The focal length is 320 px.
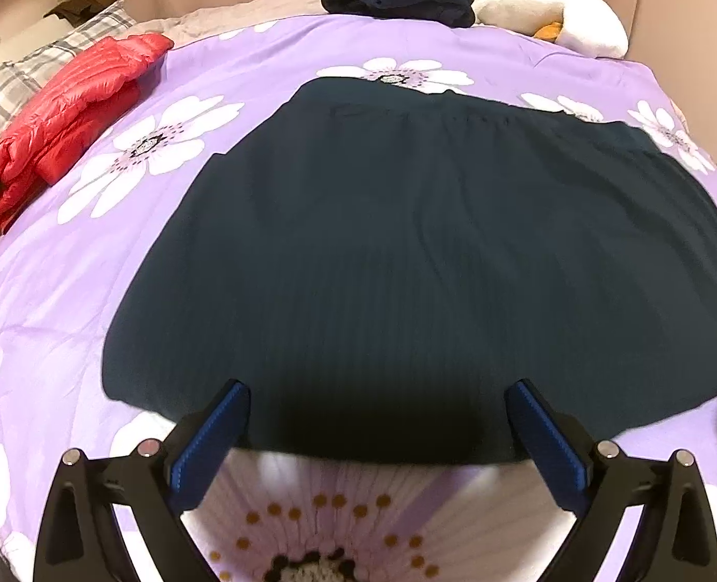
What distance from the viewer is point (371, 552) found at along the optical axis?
9.6cm

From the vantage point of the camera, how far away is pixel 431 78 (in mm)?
372

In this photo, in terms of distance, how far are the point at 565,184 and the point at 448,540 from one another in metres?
0.234

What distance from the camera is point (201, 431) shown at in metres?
0.078

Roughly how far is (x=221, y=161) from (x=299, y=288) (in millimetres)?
137

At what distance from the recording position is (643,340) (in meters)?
0.117

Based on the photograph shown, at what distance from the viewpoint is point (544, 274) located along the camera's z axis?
148 millimetres

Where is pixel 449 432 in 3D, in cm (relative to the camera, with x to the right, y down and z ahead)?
(3.5, 5.5, 11.1)

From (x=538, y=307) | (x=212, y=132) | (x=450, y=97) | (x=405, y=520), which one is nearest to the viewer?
(x=405, y=520)

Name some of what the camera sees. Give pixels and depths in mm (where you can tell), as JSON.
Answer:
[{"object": "dark garment", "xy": [429, 251], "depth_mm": 160}, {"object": "purple flower cover", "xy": [117, 293], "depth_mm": 175}, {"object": "red puffer jacket", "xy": [61, 117]}]

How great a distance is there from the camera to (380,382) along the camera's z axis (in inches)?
4.76

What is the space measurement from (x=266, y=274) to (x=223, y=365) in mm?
49

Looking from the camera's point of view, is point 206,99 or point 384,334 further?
point 206,99

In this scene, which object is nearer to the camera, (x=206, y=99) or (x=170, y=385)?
(x=170, y=385)

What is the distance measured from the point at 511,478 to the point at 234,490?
0.391 ft

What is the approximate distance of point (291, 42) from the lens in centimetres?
44.1

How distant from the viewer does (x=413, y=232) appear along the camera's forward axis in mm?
169

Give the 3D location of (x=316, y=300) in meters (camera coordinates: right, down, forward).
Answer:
(-0.019, 0.004, 0.143)
